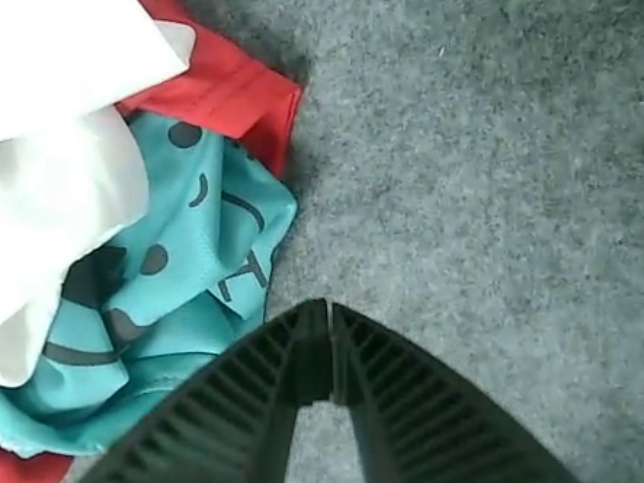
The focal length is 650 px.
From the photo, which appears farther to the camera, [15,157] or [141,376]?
[141,376]

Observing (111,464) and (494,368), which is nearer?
(111,464)

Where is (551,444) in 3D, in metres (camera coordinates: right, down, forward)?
(0.085, 0.075, 0.241)

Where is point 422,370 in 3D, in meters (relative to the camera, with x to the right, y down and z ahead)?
(0.016, 0.021, 0.107)

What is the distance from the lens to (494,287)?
0.762 feet

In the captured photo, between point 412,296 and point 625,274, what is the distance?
0.075 meters

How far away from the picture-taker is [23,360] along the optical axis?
0.185 m

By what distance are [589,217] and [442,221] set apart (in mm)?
51

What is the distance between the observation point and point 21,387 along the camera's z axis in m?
0.192

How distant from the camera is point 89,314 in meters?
0.194

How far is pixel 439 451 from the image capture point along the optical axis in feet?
0.296

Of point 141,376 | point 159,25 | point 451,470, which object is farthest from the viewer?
point 141,376

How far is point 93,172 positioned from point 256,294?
0.069 meters

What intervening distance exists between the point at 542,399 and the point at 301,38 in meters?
0.155

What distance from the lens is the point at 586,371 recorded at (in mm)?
234

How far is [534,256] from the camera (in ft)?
0.748

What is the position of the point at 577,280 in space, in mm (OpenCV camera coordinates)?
(90, 14, 227)

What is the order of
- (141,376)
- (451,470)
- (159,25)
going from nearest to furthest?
(451,470), (159,25), (141,376)

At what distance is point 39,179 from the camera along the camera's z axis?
177 mm

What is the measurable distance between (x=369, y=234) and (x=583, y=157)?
0.079 meters

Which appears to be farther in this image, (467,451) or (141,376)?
(141,376)

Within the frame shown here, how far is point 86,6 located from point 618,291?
191 millimetres

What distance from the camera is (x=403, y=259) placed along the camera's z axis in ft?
0.771
